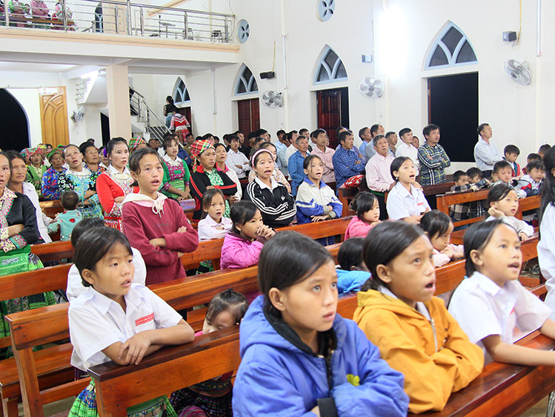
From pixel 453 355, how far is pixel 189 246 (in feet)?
5.79

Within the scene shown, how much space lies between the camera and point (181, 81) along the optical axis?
16.9 metres

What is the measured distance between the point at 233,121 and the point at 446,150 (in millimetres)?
6269

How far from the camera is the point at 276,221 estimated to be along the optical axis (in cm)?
453

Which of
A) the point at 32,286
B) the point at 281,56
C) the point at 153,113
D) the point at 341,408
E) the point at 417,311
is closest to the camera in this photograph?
the point at 341,408

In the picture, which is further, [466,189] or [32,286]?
[466,189]

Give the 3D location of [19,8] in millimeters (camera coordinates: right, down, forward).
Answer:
(-4968, -3848, 10585)

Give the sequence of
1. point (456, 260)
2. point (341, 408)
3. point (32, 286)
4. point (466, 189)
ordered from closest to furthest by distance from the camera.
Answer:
1. point (341, 408)
2. point (32, 286)
3. point (456, 260)
4. point (466, 189)

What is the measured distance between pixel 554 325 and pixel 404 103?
30.4ft

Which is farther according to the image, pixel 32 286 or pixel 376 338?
pixel 32 286

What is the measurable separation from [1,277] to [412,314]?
226 cm

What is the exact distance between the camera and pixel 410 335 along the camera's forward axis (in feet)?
5.30

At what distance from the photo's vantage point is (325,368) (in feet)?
4.73

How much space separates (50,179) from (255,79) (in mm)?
8604

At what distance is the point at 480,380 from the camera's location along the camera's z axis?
1.66 metres

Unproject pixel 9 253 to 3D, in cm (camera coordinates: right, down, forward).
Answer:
(-172, 29, 352)

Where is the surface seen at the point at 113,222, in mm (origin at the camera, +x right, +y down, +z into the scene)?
(-1156, 101, 3861)

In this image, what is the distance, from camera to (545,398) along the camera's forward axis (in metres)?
3.01

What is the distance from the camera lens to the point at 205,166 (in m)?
5.20

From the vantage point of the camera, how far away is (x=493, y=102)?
941 centimetres

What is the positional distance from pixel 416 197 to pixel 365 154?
4.90 meters

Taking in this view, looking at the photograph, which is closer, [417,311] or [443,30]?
[417,311]

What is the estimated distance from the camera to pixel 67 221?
4.94 metres
